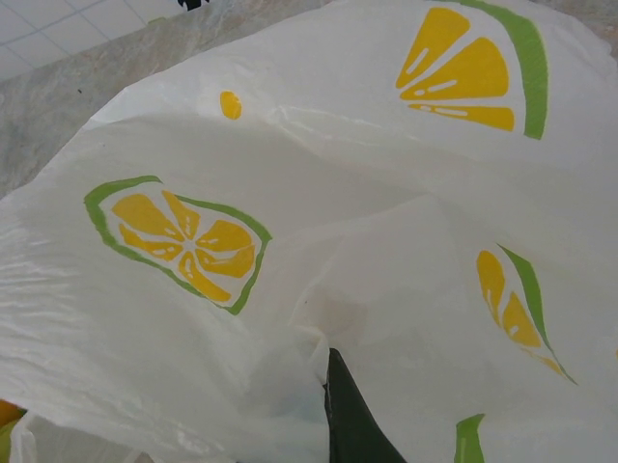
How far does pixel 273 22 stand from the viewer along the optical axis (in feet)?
1.34

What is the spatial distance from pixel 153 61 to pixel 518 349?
0.50 metres

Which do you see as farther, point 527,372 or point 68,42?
point 68,42

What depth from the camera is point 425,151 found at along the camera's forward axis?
142mm

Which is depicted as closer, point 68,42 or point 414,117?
point 414,117

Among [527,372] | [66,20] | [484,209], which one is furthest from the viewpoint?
[66,20]

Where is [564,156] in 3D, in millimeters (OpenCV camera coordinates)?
(92, -27, 136)

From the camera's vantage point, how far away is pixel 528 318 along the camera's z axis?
12.8cm

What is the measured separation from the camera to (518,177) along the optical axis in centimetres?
13.9

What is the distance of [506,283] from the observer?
5.22 inches

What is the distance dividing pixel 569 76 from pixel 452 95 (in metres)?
0.04

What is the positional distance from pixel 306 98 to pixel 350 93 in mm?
17

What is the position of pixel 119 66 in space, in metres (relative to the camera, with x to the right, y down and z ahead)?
(-0.252, -0.216, 0.487)

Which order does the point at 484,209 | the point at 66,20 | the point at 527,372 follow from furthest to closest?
the point at 66,20
the point at 484,209
the point at 527,372

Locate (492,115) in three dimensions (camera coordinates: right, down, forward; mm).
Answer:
(67, -43, 139)

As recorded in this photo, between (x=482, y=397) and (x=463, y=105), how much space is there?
10.1 centimetres

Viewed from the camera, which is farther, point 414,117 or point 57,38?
point 57,38

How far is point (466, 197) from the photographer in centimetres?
14.2

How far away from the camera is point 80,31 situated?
1.711 ft

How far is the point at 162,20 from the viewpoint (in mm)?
485

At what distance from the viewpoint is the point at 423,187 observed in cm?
14.6

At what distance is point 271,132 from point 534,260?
110mm
